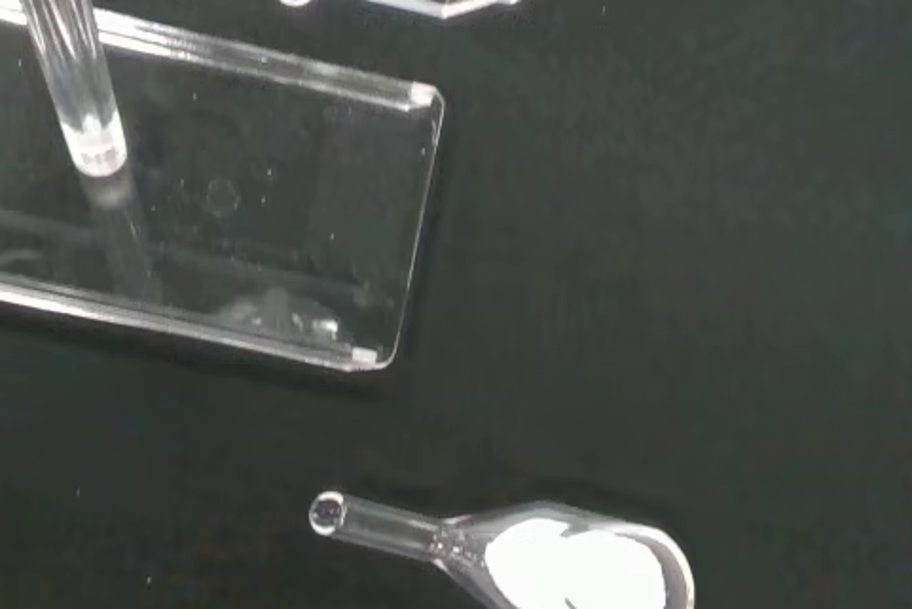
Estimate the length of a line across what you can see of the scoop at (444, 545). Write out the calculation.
Real size ≈ 10.9 cm
Edge pixels: (309, 511), (695, 608)
Size in pixels = √((695 − 309)² + (608 − 511)²) = 398 px
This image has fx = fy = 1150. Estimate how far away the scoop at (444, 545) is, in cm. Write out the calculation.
Depth = focal length × real size / size in pixels = 1150 × 10.9 / 398 = 31.5 cm
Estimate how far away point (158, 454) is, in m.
0.326
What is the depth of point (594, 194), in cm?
37.4
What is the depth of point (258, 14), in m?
0.382
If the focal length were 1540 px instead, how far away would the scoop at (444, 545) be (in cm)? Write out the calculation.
Depth = focal length × real size / size in pixels = 1540 × 10.9 / 398 = 42.2 cm
